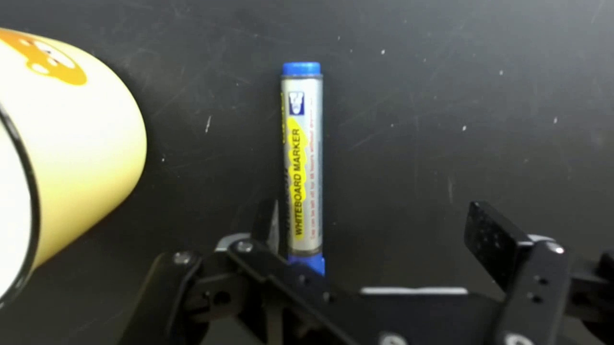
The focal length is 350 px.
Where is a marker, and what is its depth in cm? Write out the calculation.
Position in the image: (301, 75)
Endpoints: (284, 168), (321, 168)
Span in pixels = 321 − 284 = 37 px
Actual span ≈ 1.7 cm
Depth = focal length × actual span / span in pixels = 350 × 1.7 / 37 = 16.1 cm
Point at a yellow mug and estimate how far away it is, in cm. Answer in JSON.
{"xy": [73, 142], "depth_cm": 11.2}
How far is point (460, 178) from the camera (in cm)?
18.4
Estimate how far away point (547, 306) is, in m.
0.08
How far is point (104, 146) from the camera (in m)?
0.13
